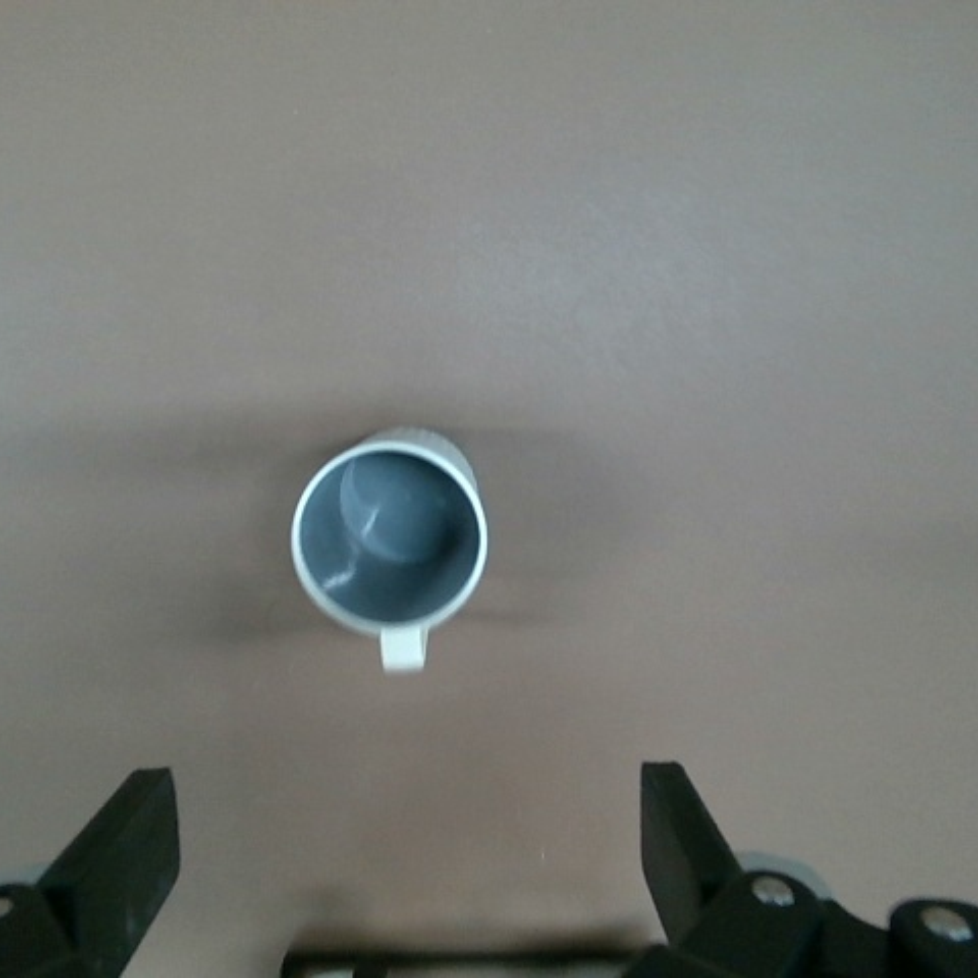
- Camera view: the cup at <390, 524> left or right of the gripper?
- Confirmed: left.
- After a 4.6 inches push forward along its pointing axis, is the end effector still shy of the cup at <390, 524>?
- Yes.
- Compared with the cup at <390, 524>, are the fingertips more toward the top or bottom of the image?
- The fingertips are closer to the bottom edge than the cup at <390, 524>.
